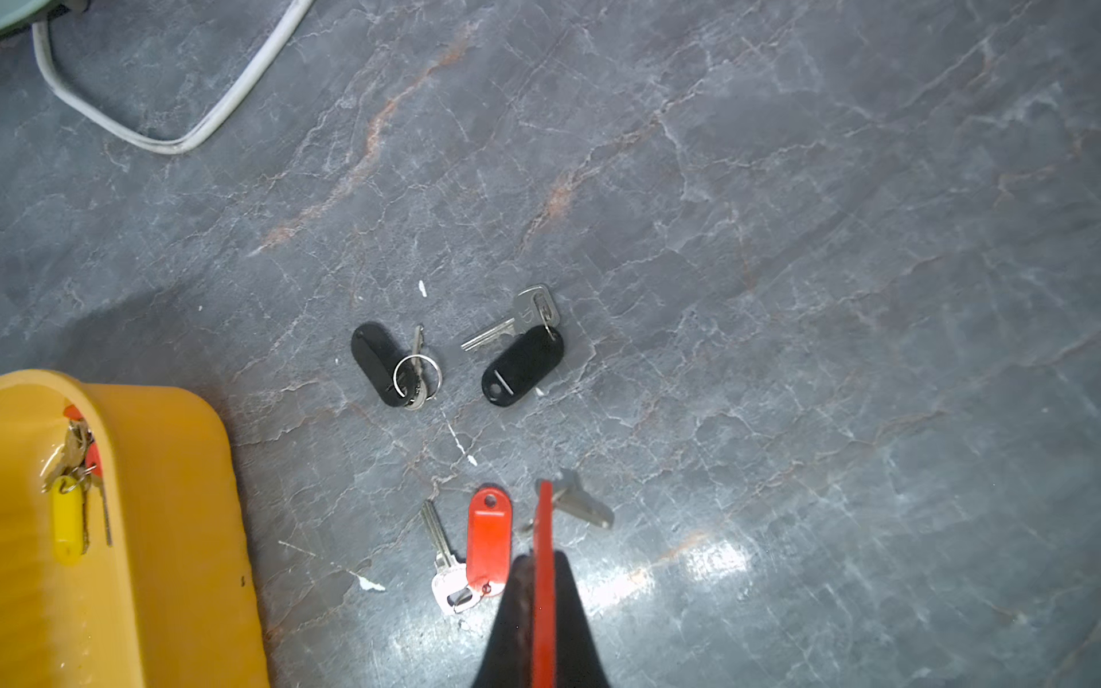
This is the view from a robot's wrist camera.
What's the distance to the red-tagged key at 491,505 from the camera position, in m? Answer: around 0.197 meters
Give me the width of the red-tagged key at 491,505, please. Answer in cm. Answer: around 2.2 centimeters
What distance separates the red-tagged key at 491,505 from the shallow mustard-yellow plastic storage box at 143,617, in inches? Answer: around 5.7 inches
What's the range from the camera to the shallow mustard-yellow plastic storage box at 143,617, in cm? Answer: around 15.6 centimeters
